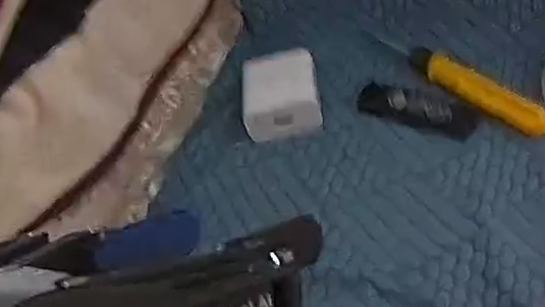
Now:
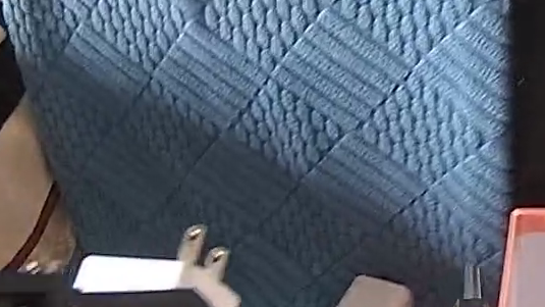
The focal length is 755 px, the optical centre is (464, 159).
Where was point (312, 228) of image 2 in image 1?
out of view
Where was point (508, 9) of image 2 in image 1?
out of view
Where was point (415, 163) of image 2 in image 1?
out of view
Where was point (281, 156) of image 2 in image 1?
out of view
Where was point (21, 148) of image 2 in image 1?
out of view
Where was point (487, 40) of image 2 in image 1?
out of view
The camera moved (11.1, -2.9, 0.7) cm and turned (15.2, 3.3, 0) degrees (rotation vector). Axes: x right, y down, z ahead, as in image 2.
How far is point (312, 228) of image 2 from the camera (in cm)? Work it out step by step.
In image 1: out of view, so can't triangulate
Depth by eye ≈ 51.2 cm
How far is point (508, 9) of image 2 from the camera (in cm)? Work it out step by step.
In image 1: out of view, so can't triangulate
Depth by eye ≈ 38.2 cm
